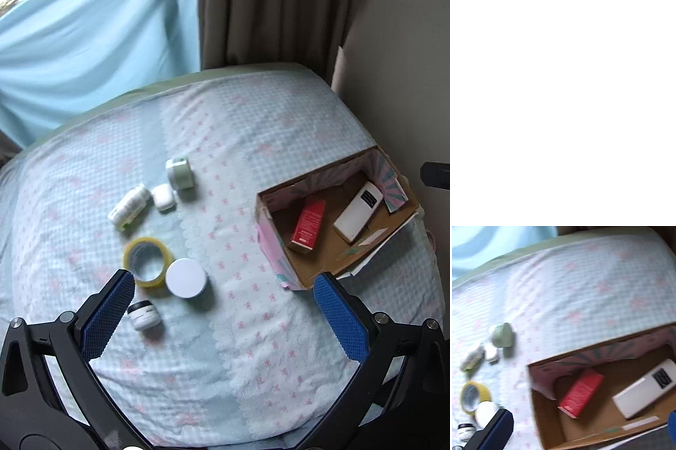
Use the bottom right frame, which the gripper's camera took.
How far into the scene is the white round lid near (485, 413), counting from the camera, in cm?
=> 39.0cm
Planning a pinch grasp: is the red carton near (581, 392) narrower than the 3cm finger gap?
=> no
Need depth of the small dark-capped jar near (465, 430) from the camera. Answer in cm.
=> 39.0cm
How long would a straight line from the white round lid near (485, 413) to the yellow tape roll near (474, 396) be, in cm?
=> 12.2cm
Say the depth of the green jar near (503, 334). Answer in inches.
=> 17.7in
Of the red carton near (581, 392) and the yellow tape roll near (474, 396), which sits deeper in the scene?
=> the yellow tape roll
